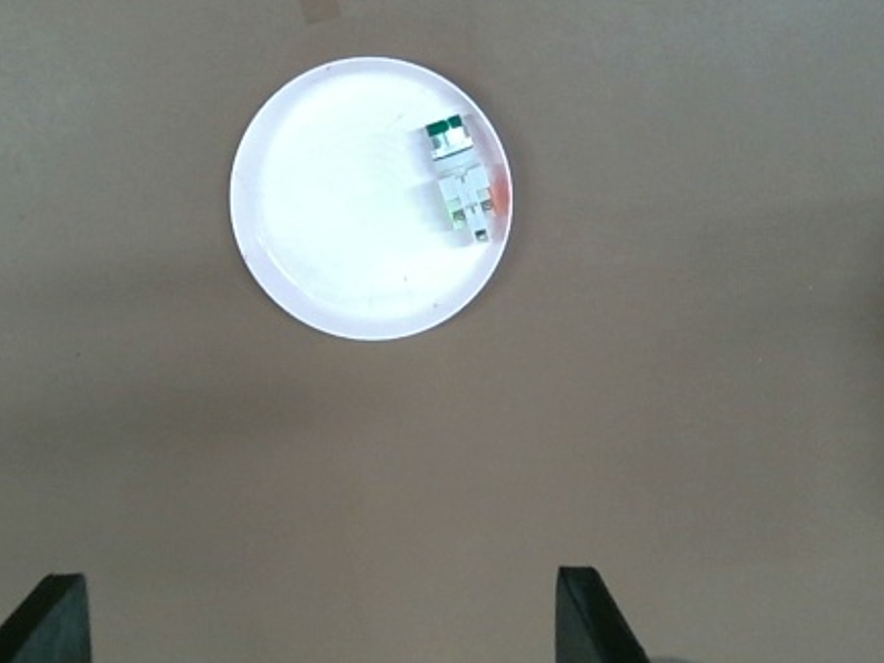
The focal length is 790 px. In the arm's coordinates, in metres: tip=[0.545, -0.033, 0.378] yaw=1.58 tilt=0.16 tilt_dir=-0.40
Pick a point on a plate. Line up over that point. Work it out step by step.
Plate: pixel (346, 237)
Going straight down, the gripper lands at: (397, 250)
Gap right in the image ≈ -0.035 m
Gap up in the image ≈ 0.008 m
Image right, in the arm's axes = (cos(yaw), sin(yaw)) = (cos(1.58), sin(1.58)) = (-0.009, 1.000)
Image up, in the arm's axes = (-sin(yaw), cos(yaw)) = (-1.000, -0.009)
Move = gap right × image right + gap up × image up = -0.035 × (-0.009, 1.000) + 0.008 × (-1.000, -0.009) = (-0.008, -0.035) m
Goal = tip + move = (0.545, -0.033) + (-0.008, -0.035) = (0.537, -0.068) m
Length of the move = √((-0.008)² + (-0.035)²) = 0.036 m
Lined up before moving (within 0.02 m)? 0.036 ≥ 0.02, so no
